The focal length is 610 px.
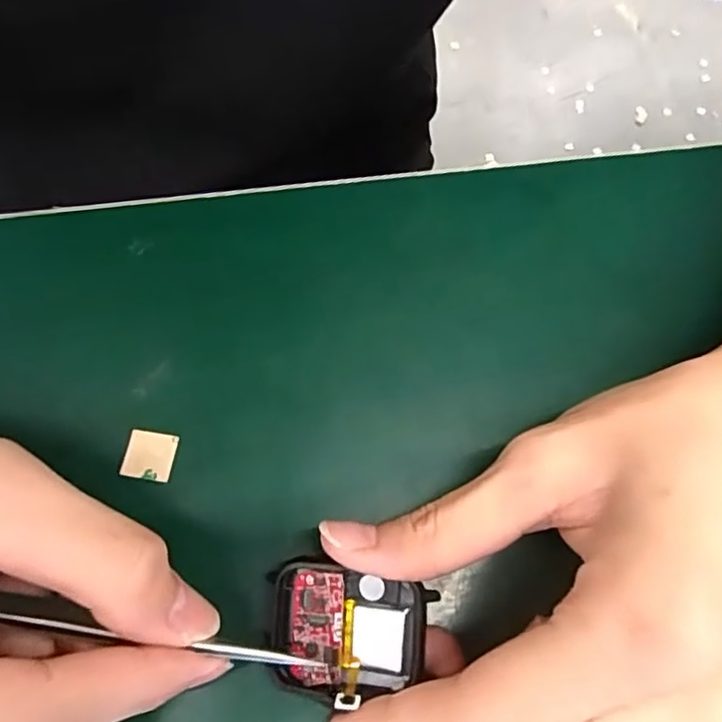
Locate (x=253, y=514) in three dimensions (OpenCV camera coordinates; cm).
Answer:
(-3.5, 5.0, 19.7)

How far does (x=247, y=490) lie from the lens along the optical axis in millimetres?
199

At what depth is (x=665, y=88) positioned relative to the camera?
127.6 cm

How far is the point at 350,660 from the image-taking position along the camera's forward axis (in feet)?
0.555

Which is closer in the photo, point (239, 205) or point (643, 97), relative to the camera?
point (239, 205)

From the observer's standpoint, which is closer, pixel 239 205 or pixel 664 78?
pixel 239 205

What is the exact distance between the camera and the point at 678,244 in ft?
0.779

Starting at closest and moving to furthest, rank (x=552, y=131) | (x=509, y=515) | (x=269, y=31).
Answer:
(x=509, y=515) < (x=269, y=31) < (x=552, y=131)

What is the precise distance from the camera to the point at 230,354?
0.216 meters

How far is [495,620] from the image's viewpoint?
202 millimetres

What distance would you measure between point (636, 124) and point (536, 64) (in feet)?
0.790

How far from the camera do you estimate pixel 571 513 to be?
6.13 inches

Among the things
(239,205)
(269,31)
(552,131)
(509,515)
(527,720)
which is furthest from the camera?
(552,131)

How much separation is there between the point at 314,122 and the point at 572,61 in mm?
1125

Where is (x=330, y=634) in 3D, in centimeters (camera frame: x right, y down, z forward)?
(-0.9, 7.8, 17.2)

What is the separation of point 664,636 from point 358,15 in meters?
0.318

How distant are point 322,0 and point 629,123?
3.679 feet

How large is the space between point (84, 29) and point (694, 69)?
1395 millimetres

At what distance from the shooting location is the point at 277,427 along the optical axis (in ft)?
0.681

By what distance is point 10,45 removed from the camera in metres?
0.335

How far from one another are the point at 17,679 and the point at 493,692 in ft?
0.326

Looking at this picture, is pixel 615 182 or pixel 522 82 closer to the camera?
pixel 615 182

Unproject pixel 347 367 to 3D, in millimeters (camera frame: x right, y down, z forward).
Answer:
(-5, 2, 217)
